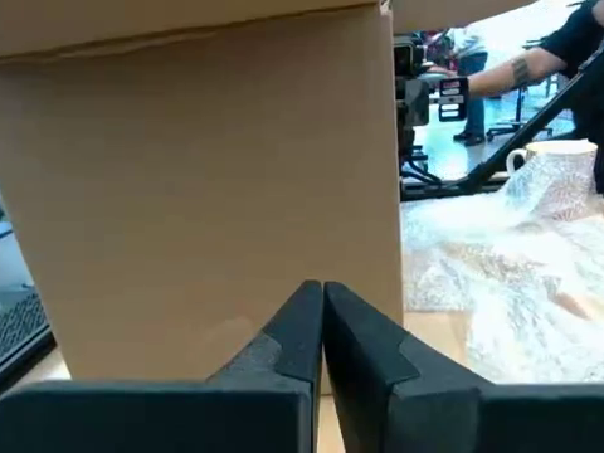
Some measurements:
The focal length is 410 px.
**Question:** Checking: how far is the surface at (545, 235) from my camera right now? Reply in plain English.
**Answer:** The camera sees the surface at (545, 235) at a depth of 52.3 centimetres.

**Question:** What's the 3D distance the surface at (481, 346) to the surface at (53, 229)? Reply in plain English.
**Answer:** The distance of the surface at (481, 346) from the surface at (53, 229) is about 33.7 centimetres.

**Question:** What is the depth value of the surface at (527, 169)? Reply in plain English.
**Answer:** From where the picture was taken, the surface at (527, 169) is about 59.4 centimetres away.

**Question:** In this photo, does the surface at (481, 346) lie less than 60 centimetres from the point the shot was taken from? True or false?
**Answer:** true

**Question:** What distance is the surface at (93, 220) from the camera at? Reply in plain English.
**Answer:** The surface at (93, 220) appears at a camera distance of 25.3 centimetres.

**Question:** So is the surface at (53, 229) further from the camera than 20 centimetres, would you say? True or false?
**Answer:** true

